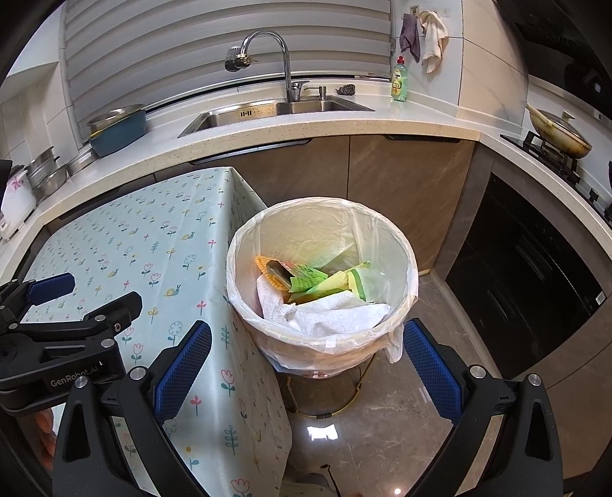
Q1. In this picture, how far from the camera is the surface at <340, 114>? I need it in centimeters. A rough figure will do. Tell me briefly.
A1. The surface at <340, 114> is at a depth of 53 centimeters.

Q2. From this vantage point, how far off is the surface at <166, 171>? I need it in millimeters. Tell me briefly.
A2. The surface at <166, 171> is at a depth of 477 millimeters.

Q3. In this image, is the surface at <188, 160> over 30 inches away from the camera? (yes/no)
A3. No.

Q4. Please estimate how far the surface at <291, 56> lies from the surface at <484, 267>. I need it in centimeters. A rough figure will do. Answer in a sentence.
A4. The segment joining the surface at <291, 56> and the surface at <484, 267> has a length of 122 centimeters.

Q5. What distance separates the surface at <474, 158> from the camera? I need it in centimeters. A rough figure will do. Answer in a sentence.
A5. The distance between the lens and the surface at <474, 158> is 65 centimeters.

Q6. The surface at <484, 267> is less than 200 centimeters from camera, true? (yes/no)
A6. Yes.

